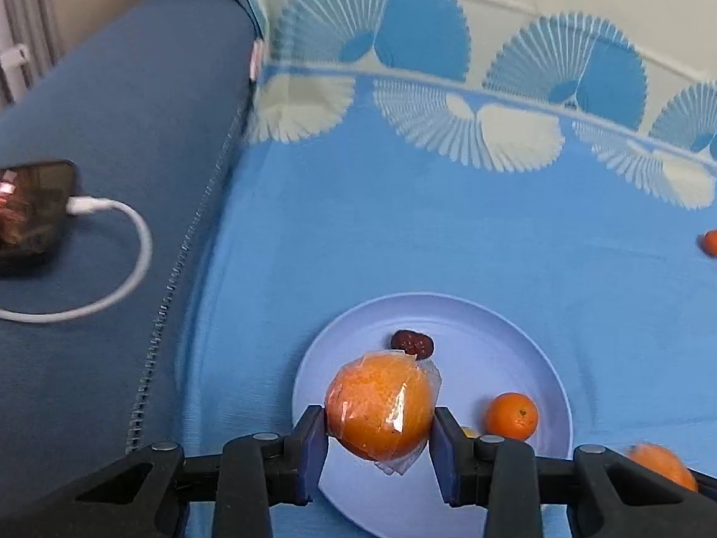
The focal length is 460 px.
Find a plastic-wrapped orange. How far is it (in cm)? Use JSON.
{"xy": [379, 401], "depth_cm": 13.4}
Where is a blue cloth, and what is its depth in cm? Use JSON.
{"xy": [5, 412], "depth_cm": 15.1}
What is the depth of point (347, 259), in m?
0.417
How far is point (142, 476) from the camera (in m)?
0.086
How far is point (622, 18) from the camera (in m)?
0.514
